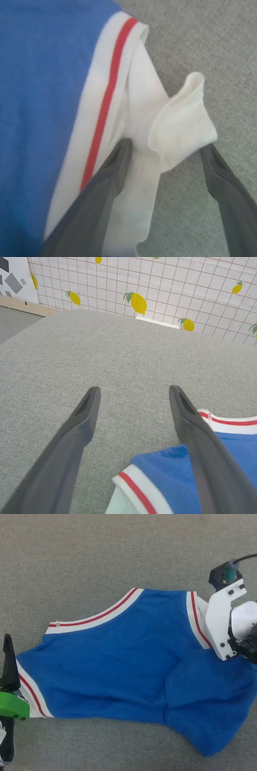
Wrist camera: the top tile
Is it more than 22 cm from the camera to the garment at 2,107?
no

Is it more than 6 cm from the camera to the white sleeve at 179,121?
yes

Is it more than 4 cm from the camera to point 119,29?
yes

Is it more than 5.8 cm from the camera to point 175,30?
yes

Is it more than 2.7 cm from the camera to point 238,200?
yes

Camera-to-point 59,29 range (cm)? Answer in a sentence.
Its depth is about 9.0 cm.

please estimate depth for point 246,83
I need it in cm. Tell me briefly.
Estimated at 8.9 cm.

